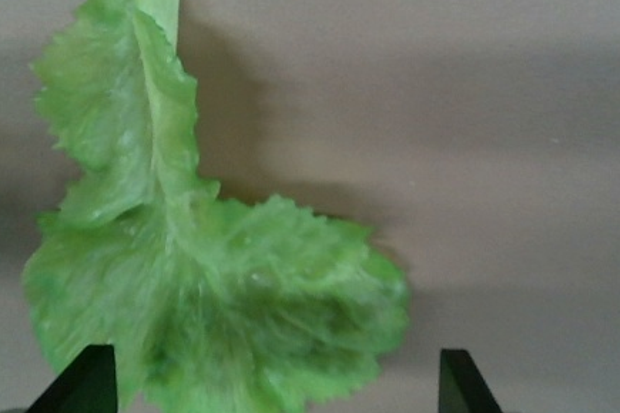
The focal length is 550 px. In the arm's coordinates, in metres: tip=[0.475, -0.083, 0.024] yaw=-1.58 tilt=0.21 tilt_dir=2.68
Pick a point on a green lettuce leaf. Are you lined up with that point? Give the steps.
Green lettuce leaf: at (244, 314)
Going straight down, the gripper lands at: (289, 328)
Error right in the image ≈ -0.015 m
Error up in the image ≈ 0.004 m
Image right, in the arm's axes = (cos(yaw), sin(yaw)) = (cos(-1.58), sin(-1.58)) = (-0.009, -1.000)
Image up, in the arm's axes = (-sin(yaw), cos(yaw)) = (1.000, -0.009)
Move = error right × image right + error up × image up = -0.015 × (-0.009, -1.000) + 0.004 × (1.000, -0.009) = (0.004, 0.015) m
New position = tip + move = (0.475, -0.083) + (0.004, 0.015) = (0.479, -0.068) m
Length of the move = √(0.004² + 0.015²) = 0.016 m
Lined up (within 0.02 m)? 0.016 < 0.02, so yes
